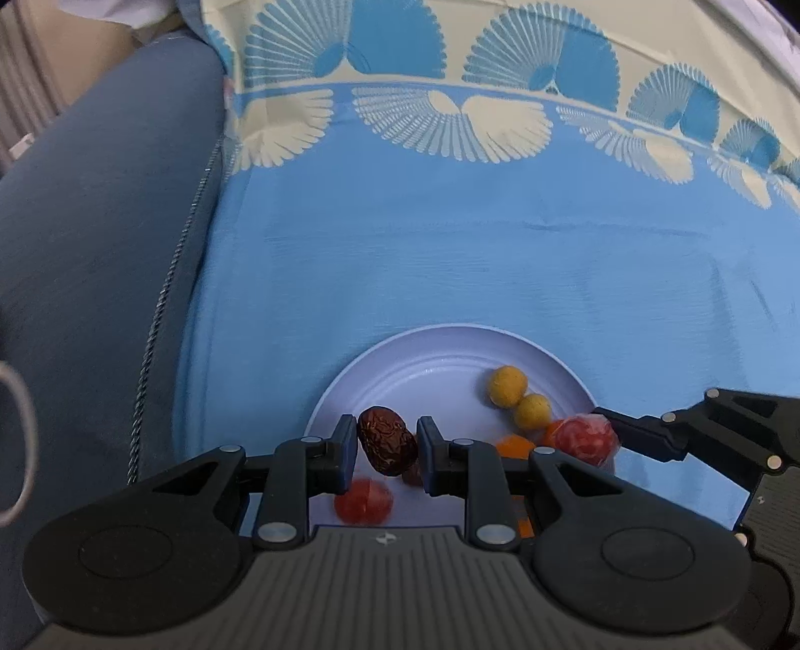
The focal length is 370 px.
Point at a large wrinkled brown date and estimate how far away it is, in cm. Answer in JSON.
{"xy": [387, 443], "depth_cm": 13.3}
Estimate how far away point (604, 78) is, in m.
0.41
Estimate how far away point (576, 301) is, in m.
0.30
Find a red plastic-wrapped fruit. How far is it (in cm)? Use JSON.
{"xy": [365, 504], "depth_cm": 19.0}
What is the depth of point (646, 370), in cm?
26.1
